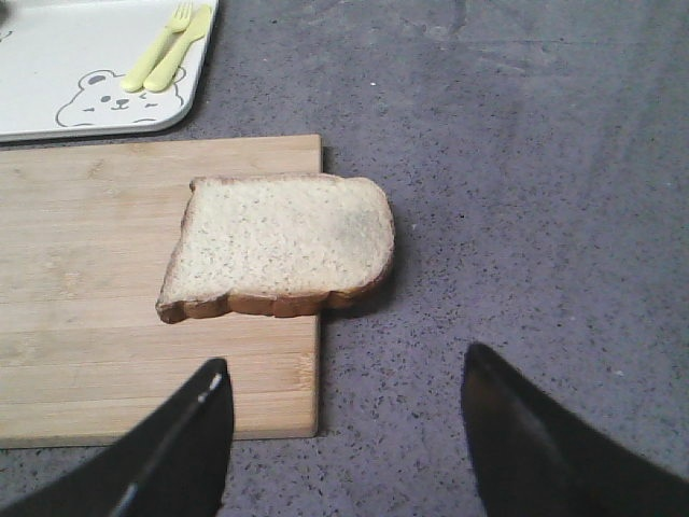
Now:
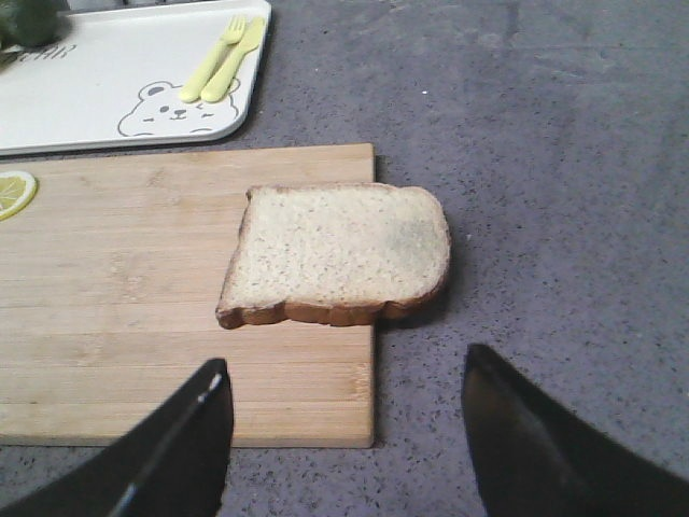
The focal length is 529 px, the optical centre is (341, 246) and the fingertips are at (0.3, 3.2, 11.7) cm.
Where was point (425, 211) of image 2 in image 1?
[370, 201]
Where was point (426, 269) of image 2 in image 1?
[370, 259]
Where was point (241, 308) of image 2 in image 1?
[183, 302]
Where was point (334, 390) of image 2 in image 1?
[278, 381]
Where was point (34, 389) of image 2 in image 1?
out of view
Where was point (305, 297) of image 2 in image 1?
[249, 289]
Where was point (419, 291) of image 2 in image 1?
[363, 280]
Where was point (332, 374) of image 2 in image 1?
[276, 365]
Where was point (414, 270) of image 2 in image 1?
[358, 260]
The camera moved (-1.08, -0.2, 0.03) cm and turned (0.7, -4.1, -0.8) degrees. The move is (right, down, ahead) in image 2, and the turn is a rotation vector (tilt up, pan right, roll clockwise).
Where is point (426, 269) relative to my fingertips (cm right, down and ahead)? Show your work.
In image 1: (370, 259)
Lens distortion: small
Corrected for the turn = (370, 259) rotated by (-0.7, 4.1, 0.8) degrees = (408, 266)
Disparity in x = 408 − 426 = -18 px
Pixels from centre = 408 − 341 = 67 px
Depth = (focal length × move right − pixels from centre × move ahead) ÷ disparity = (529 × (-1.08) − 67 × 0.03) ÷ (-18) = (-571.32 − 2.01) ÷ (-18) = -573.33 ÷ (-18) = 31.9 cm
Right of the camera = (x − centre x) × depth ÷ focal length = (426 − 341) × 31.9 ÷ 529 = 5.1 cm
Down from the camera = (y − centre y) × depth ÷ focal length = (269 − 246) × 31.9 ÷ 529 = 1.4 cm
From the fingertips = (right, down, depth) − fingertips = (5.1, 1.4, 31.9) − (0.3, 3.2, 11.7) = (4.8, -1.8, 20.2) cm
Would closing now pinch that exact spot? no
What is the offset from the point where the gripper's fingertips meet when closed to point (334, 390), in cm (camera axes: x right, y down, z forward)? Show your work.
In image 1: (278, 381)
Lens distortion: small
Corrected for the turn = (278, 381) rotated by (-0.7, 4.1, 0.8) degrees = (314, 386)
Disparity in x = 314 − 334 = -20 px
Pixels from centre = 314 − 341 = -27 px
Depth = (focal length × move right − pixels from centre × move ahead) ÷ disparity = (529 × (-1.08) − (-27) × 0.03) ÷ (-20) = (-571.32 − (-0.81)) ÷ (-20) = -570.51 ÷ (-20) = 28.5 cm
Right of the camera = (x − centre x) × depth ÷ focal length = (334 − 341) × 28.5 ÷ 529 = -0.4 cm
Down from the camera = (y − centre y) × depth ÷ focal length = (390 − 246) × 28.5 ÷ 529 = 7.8 cm
From the fingertips = (right, down, depth) − fingertips = (-0.4, 7.8, 28.5) − (0.3, 3.2, 11.7) = (-0.7, 4.6, 16.8) cm
Would closing now pinch that exact spot? no
